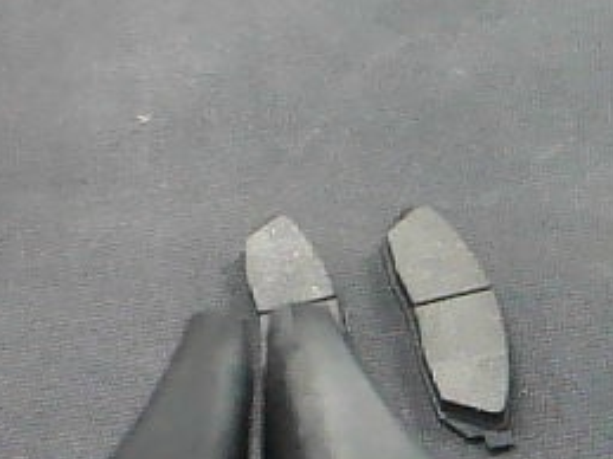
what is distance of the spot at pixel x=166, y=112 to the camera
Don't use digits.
Twenty-two inches
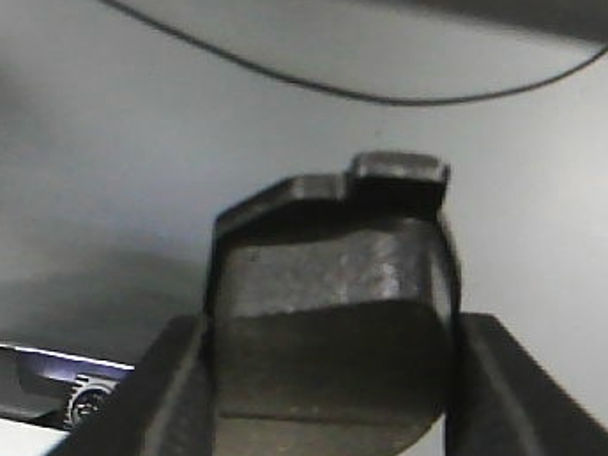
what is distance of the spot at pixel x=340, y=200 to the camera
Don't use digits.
Five inches
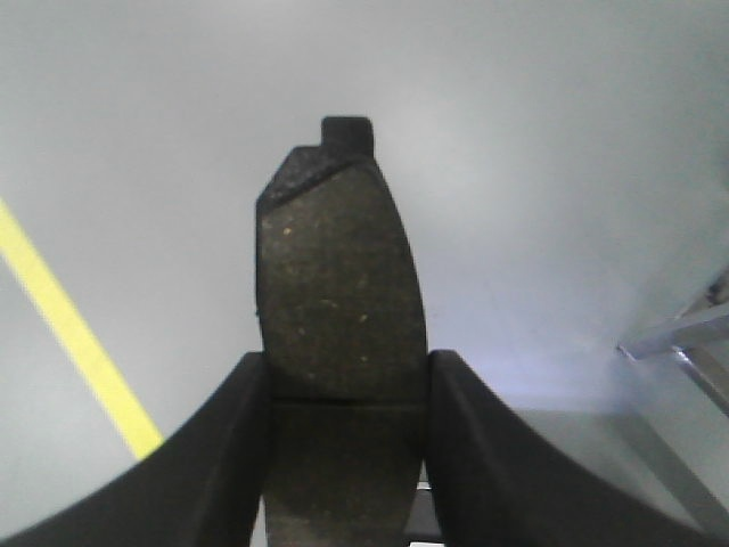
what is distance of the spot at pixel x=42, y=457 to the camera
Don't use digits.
Forty-one inches
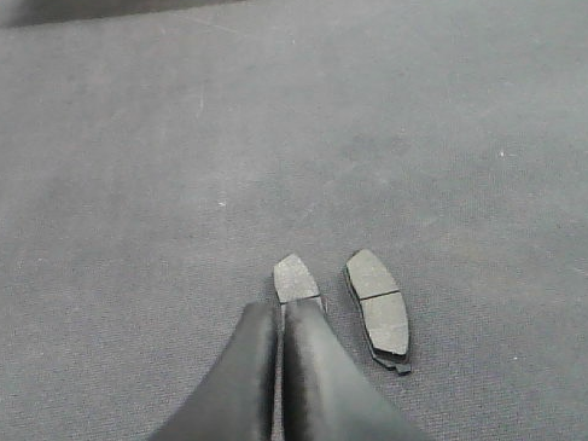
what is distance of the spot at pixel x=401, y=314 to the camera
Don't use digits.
Seventeen inches
